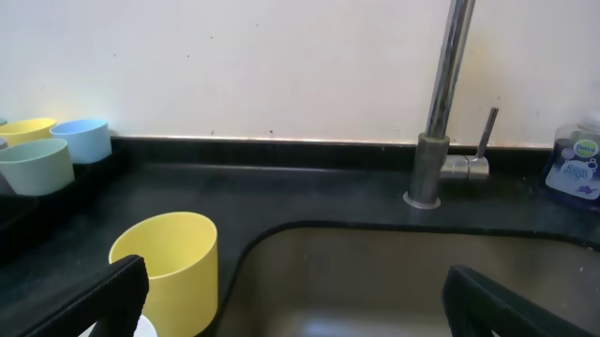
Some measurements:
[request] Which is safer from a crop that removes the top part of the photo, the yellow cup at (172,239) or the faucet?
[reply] the yellow cup
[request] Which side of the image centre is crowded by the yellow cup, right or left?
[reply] left
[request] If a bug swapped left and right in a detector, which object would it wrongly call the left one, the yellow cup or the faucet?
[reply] the faucet
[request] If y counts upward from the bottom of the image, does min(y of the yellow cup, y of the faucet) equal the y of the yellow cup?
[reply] yes
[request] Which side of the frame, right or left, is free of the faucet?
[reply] left
